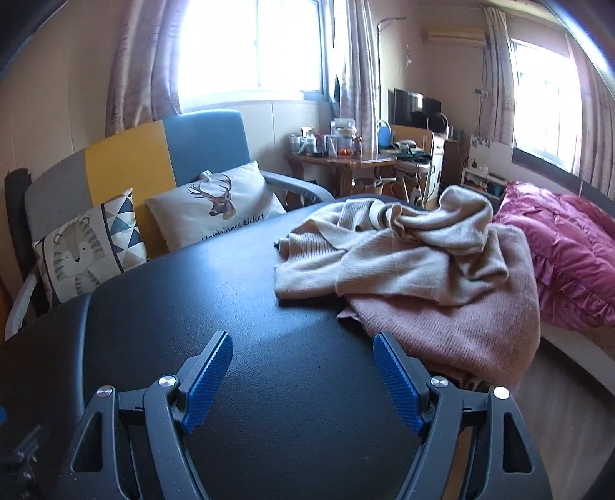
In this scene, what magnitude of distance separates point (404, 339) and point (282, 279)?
0.191 m

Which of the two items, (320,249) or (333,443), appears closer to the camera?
(333,443)

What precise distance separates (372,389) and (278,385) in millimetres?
99

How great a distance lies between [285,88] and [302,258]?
4.746 ft

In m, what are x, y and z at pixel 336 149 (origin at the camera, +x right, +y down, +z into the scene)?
(0.209, -0.701, 1.280)

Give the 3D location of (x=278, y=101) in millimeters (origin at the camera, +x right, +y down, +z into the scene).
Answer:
(-150, -1058, 1245)

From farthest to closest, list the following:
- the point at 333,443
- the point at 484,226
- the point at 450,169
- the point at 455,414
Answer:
1. the point at 450,169
2. the point at 484,226
3. the point at 333,443
4. the point at 455,414

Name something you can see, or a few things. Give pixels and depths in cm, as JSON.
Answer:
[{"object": "black table", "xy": [231, 300], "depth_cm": 34.4}]

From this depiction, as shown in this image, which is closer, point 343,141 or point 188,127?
point 188,127

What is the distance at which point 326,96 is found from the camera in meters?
1.438

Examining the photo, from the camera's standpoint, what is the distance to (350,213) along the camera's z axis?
1.581ft

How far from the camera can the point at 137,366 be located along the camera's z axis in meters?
0.237

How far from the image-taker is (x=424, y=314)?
0.821ft

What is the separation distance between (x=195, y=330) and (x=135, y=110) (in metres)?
1.082

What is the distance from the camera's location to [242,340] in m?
0.279

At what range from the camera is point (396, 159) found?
1.358 metres

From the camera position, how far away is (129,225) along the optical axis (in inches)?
27.59

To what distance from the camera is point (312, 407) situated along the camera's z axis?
8.04 inches
